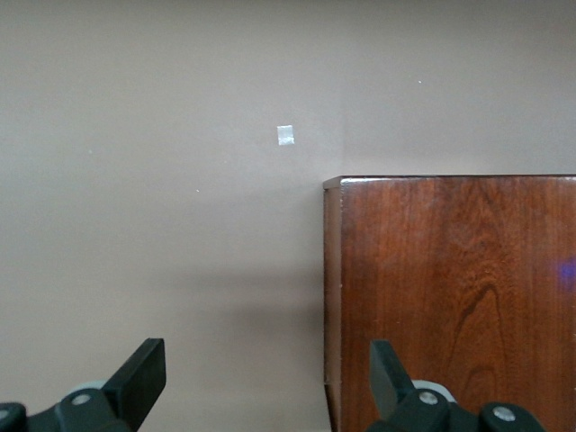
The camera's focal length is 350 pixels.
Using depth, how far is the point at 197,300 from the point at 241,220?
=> Best guess: 14.9 centimeters.
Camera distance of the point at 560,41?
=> Maybe 54.8 centimeters.
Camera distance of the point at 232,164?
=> It's about 55.6 centimeters away.
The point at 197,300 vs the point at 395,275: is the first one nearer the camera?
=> No.
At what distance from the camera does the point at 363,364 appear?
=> Roughly 36.4 centimeters from the viewpoint.
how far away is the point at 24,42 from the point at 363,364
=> About 67.4 centimeters.
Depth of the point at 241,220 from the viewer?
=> Roughly 56.2 centimeters from the viewpoint.
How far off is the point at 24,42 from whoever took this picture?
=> I'd estimate 54.1 centimeters.
